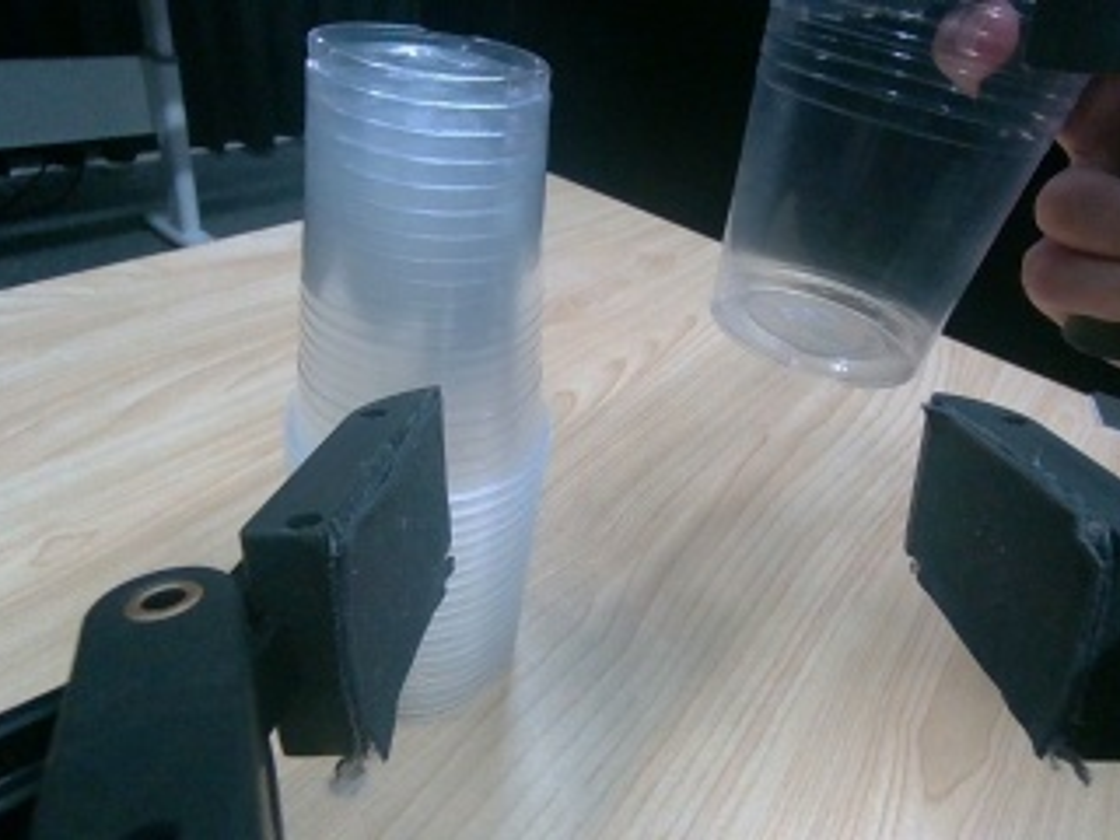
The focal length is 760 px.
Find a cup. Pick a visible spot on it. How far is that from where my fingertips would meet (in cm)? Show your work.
Where the fingertips would meet: at (677, 471), depth ≈ 11.4 cm
Cup: at (894, 155), depth ≈ 13.1 cm
Forward = object depth − fingertip depth = 13.1 − 11.4 = 1.7 cm
Right of the fingertips ≈ 3.9 cm
Down from the fingertips ≈ -5.3 cm
Distance = √(forward² + right² + down²) = √(1.7² + 3.9² + (-5.3)²) = 6.8 cm
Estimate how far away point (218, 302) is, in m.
0.413
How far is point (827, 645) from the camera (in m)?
0.288
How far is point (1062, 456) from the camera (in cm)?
8.3
